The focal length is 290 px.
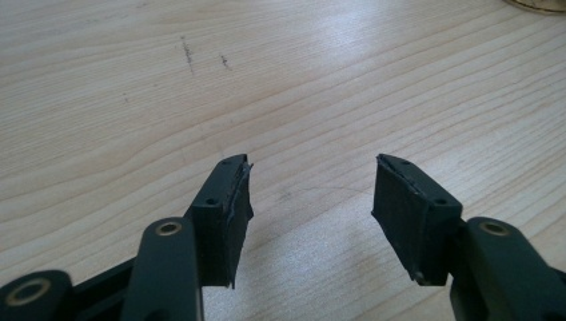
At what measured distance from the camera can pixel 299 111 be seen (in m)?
0.162

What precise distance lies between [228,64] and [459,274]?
165mm

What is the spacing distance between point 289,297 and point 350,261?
29 mm

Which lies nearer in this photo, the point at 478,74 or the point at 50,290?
the point at 50,290

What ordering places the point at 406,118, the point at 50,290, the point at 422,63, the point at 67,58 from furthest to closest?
1. the point at 67,58
2. the point at 422,63
3. the point at 406,118
4. the point at 50,290

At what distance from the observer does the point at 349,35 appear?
194 mm

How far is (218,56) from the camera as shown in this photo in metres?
0.190

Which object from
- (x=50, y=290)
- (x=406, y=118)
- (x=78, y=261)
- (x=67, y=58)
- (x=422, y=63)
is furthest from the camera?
(x=67, y=58)

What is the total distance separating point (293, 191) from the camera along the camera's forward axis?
137mm

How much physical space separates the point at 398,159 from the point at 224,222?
0.057m

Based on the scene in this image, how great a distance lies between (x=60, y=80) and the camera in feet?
0.612

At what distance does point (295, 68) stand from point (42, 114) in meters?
0.155

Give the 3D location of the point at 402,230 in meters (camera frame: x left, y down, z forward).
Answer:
(-0.034, 0.020, 0.083)

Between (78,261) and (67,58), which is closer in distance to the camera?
(78,261)

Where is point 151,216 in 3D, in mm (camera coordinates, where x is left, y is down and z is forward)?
(62, 26, 135)

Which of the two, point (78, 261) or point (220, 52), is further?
point (220, 52)

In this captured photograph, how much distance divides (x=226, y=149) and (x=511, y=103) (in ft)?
0.514

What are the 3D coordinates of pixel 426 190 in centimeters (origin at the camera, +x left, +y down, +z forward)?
(-3.7, 0.8, 7.4)

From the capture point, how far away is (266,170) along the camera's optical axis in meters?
0.144

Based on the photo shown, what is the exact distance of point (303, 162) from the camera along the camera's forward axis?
0.476ft

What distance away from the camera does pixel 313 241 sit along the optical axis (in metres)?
0.124

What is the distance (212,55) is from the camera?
0.190 m

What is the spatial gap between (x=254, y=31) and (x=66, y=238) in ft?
0.538
